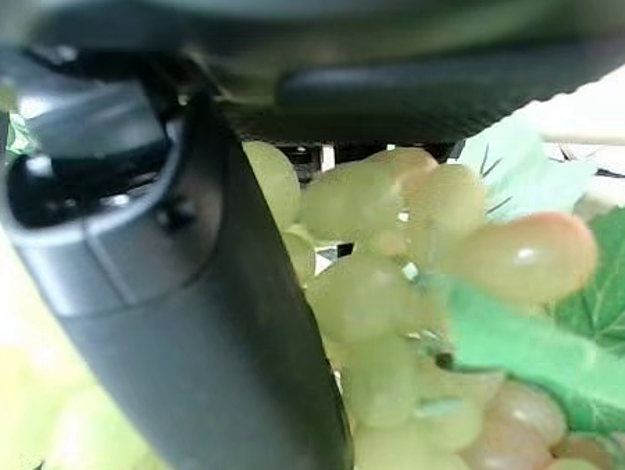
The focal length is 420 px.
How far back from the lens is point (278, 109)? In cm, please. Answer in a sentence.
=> The z-distance from the camera to point (278, 109) is 6.7 centimeters.
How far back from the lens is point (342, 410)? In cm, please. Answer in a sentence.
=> The z-distance from the camera to point (342, 410) is 8.7 centimeters.
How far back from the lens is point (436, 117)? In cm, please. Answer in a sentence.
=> The z-distance from the camera to point (436, 117) is 7.2 centimeters.
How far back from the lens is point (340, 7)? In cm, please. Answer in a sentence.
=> The z-distance from the camera to point (340, 7) is 4.7 centimeters.
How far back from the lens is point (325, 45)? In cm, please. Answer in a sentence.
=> The z-distance from the camera to point (325, 45) is 5.2 centimeters.
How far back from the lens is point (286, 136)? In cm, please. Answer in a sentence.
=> The z-distance from the camera to point (286, 136) is 8.1 centimeters.
